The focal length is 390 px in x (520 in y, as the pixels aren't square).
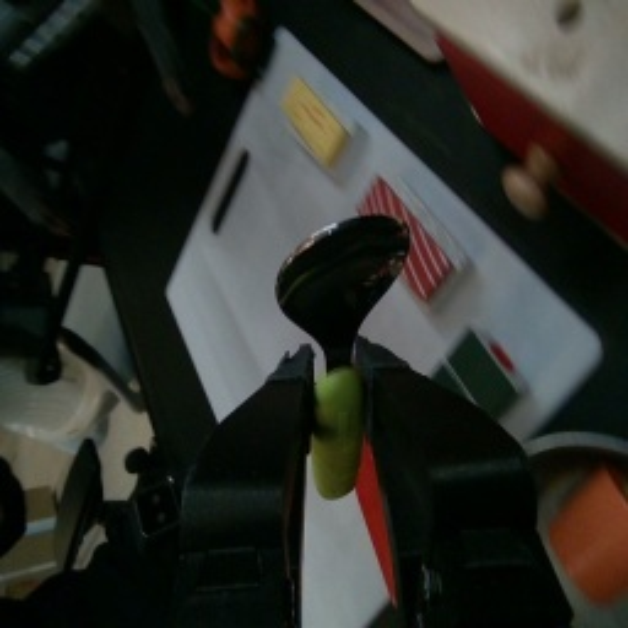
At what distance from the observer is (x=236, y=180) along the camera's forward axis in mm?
413

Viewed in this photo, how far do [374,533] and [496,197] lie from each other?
0.630 feet

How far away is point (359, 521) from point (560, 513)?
0.136 m

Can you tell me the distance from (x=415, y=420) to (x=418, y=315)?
191 millimetres

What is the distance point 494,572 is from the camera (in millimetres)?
66

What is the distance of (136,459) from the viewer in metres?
0.450

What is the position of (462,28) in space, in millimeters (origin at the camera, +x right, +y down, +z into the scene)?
(61, -90, 160)

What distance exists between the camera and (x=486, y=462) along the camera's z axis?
0.073 metres

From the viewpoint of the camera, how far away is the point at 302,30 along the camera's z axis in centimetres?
37.1

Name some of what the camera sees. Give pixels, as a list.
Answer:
- white mat (295,234)
- spoon (337,320)

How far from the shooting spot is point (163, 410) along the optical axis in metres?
0.474

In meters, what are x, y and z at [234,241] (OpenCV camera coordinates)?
(-0.086, -0.056, 0.407)

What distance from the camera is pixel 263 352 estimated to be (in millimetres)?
366

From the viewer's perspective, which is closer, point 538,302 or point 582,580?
point 582,580

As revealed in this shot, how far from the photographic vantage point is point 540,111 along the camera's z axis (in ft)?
0.478

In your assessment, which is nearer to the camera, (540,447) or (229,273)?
(540,447)

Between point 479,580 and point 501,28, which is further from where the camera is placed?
point 501,28

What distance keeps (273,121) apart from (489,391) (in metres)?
0.284
